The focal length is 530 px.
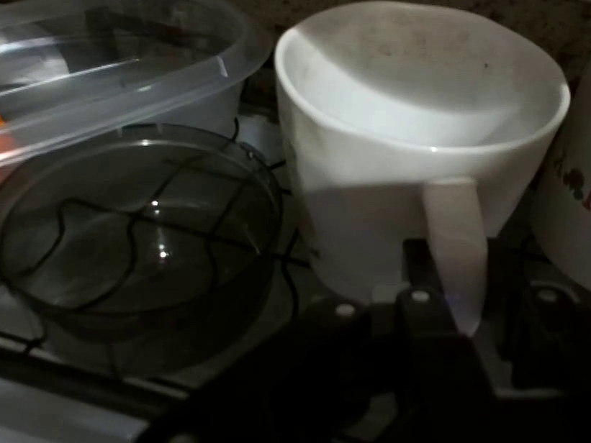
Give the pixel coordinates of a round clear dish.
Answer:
(136,241)

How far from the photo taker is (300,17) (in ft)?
1.116

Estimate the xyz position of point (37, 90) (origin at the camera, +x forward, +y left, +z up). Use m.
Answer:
(0.347, 0.159, 0.082)

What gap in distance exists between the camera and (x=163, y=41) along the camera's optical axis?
35.2 centimetres

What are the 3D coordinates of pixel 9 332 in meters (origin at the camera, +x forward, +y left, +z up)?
(0.220, 0.110, -0.043)

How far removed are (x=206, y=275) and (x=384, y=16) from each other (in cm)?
13.6

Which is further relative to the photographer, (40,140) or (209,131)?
(209,131)

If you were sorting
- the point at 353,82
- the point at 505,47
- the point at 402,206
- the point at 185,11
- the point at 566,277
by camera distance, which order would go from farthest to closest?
the point at 185,11, the point at 566,277, the point at 353,82, the point at 505,47, the point at 402,206

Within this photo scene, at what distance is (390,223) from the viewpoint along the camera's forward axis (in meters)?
0.173

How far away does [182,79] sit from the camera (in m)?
0.240

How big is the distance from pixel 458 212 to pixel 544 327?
1.97 inches

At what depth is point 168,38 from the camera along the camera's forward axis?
1.145ft

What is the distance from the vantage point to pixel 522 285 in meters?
0.130

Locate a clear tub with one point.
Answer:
(206, 61)

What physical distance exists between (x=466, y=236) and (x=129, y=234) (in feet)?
0.538

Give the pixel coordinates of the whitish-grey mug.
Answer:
(352, 198)

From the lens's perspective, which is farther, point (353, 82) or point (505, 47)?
point (353, 82)

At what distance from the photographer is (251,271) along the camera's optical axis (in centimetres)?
20.2

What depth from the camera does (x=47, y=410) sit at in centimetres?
20.3

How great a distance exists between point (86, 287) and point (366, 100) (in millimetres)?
143
